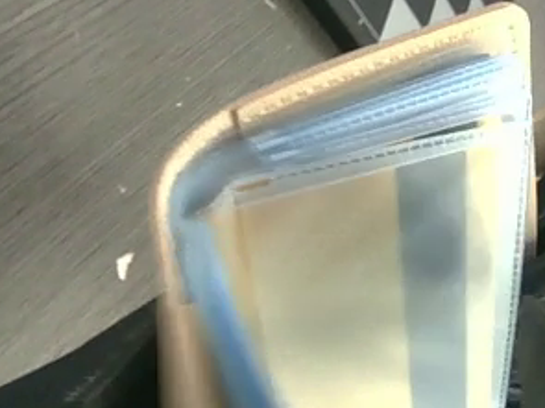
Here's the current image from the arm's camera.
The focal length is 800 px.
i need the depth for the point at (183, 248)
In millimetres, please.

That's 121 millimetres.

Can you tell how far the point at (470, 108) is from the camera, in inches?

Roughly 5.1 inches from the viewpoint.

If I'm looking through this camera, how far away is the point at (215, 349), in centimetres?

12.8 centimetres or so.

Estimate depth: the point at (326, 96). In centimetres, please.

Its depth is about 12.4 centimetres.

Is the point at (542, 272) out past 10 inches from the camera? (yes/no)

no

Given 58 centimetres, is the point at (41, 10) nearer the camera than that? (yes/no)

yes

